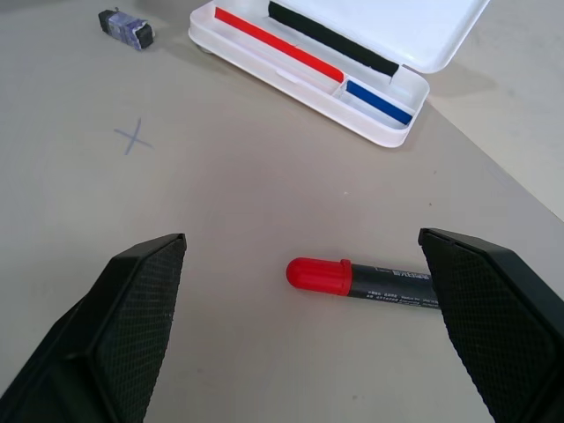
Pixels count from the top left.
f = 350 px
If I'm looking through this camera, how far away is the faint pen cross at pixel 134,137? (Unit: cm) 21.3 cm
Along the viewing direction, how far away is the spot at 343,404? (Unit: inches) 5.9 in
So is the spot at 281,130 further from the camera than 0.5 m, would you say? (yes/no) no
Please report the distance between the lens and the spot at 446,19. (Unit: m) 0.265 m
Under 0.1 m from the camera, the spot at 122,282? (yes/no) yes
